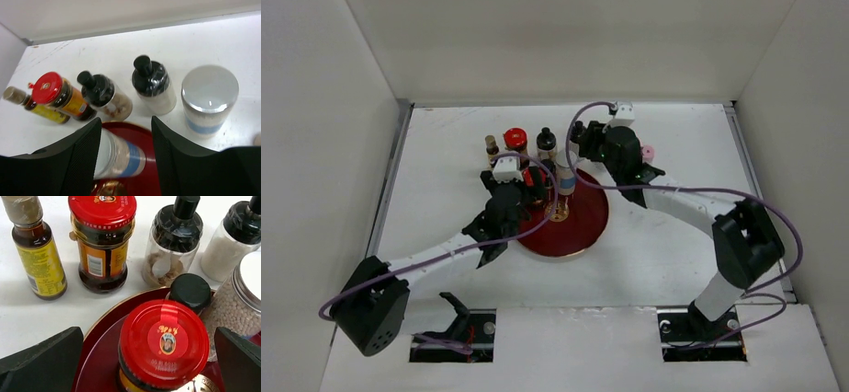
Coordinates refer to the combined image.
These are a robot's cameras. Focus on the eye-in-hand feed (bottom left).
Prompt: Compute the distance along the gripper's forward axis from the finger tips to the silver-lidded cylinder at pixel (256, 295). Report lengths in centimetres.
Response: 4.8 centimetres

Prompt: Please say distance from gripper finger tip until the black-capped bottle at pixel (190, 289). Report lengths in centimetres.
Response: 10.2 centimetres

Prompt: Are my fingertips within 1 centimetre of the red-lidded jar at pixel (163, 342)?
Response: No

